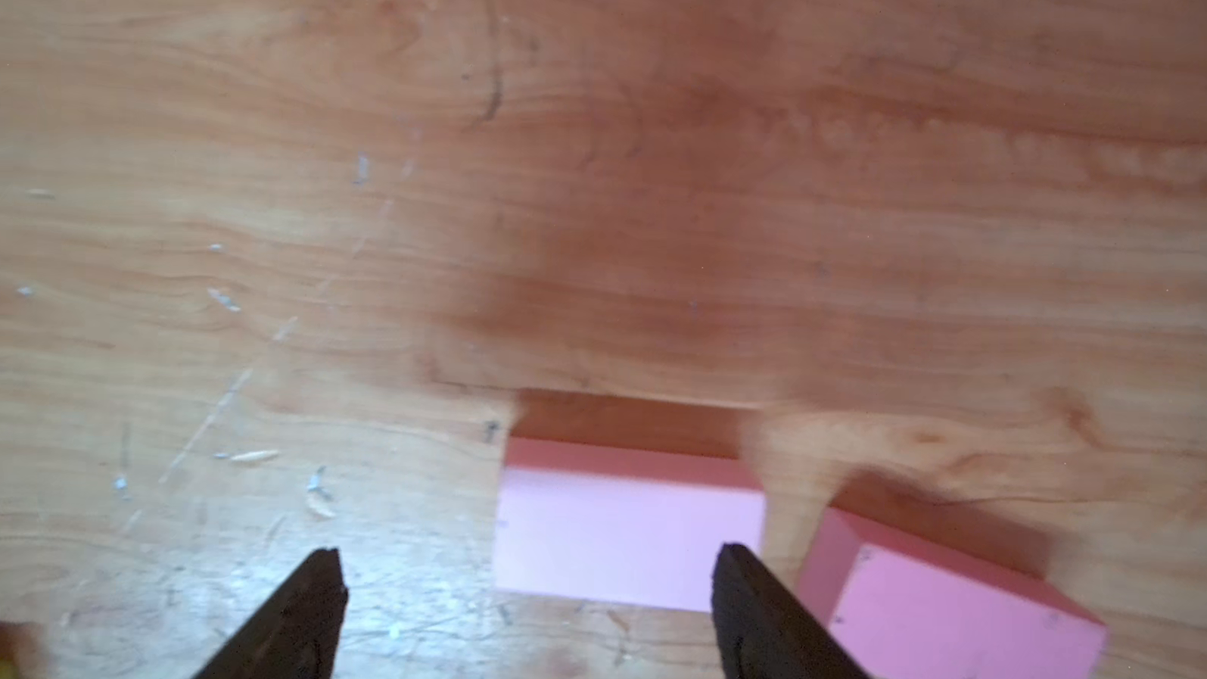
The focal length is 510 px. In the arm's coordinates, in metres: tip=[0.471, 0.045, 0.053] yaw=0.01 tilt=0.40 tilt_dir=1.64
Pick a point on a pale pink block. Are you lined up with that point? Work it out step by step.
Pale pink block: at (614, 521)
Spot straight below the gripper: (537, 522)
Gap right in the picture ≈ 0.018 m
Gap up in the picture ≈ 0.001 m
Picture right, in the arm's axes = (cos(yaw), sin(yaw)) = (cos(0.01), sin(0.01)) = (1.000, 0.010)
Picture up, in the arm's axes = (-sin(yaw), cos(yaw)) = (-0.010, 1.000)
Move = gap right · picture right + gap up · picture up = 0.018 · (1.000, 0.010) + 0.001 · (-0.010, 1.000) = (0.018, 0.001) m
Goal = tip + move = (0.471, 0.045) + (0.018, 0.001) = (0.489, 0.046) m
Length of the move = √(0.018² + 0.001²) = 0.018 m
Lined up (within 0.02 m)? 0.018 < 0.02, so yes
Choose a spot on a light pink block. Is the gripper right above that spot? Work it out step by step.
Light pink block: at (947, 623)
Spot straight below the gripper: (537, 522)
Gap right in the picture ≈ 0.093 m
Gap up in the picture ≈ -0.020 m
Picture right, in the arm's axes = (cos(yaw), sin(yaw)) = (cos(0.01), sin(0.01)) = (1.000, 0.010)
Picture up, in the arm's axes = (-sin(yaw), cos(yaw)) = (-0.010, 1.000)
Move = gap right · picture right + gap up · picture up = 0.093 · (1.000, 0.010) + (-0.020) · (-0.010, 1.000) = (0.093, -0.019) m
Goal = tip + move = (0.471, 0.045) + (0.093, -0.019) = (0.564, 0.026) m
Length of the move = √(0.093² + (-0.019)²) = 0.095 m
Lined up (within 0.02 m)? 0.095 ≥ 0.02, so no
